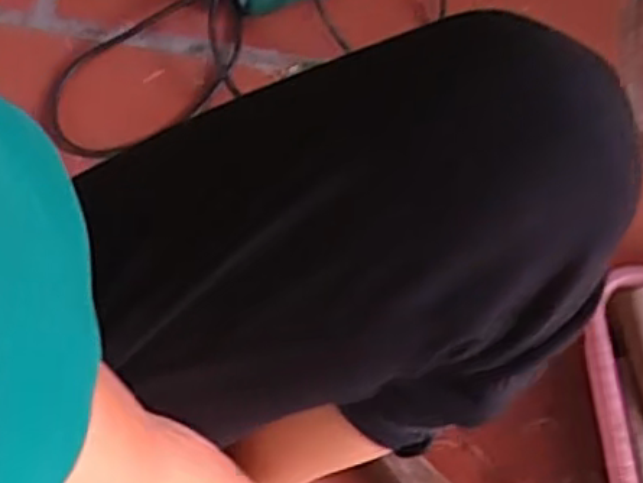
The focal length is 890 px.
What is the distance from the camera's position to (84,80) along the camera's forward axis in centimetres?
76.1

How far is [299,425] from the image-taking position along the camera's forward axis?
37.6cm

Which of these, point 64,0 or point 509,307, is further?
point 64,0

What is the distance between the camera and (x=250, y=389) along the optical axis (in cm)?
34.0

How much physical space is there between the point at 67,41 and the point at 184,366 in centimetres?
50.1

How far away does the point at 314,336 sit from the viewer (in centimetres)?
32.2

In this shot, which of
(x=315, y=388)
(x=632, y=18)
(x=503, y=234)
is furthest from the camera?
(x=632, y=18)

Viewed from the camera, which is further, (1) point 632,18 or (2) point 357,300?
(1) point 632,18

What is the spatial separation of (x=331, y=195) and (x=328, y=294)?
0.113ft

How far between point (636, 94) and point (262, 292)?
0.571m

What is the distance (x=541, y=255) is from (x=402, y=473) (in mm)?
343

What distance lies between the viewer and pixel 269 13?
76.6 cm

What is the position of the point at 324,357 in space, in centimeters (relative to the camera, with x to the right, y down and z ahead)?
(0.1, 4.2, 32.6)

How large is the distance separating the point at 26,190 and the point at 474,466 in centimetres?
48.3

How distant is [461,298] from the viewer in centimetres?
30.4

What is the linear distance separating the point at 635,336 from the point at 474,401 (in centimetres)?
31.5

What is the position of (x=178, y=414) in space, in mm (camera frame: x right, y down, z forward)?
(-57, 69, 350)

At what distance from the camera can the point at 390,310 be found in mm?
311

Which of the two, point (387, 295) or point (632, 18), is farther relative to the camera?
point (632, 18)

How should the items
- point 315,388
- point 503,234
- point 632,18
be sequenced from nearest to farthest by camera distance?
point 503,234, point 315,388, point 632,18

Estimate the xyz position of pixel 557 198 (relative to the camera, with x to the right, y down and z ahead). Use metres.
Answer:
(0.074, -0.014, 0.291)

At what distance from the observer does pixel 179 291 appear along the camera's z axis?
326 millimetres

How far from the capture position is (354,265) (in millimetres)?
310
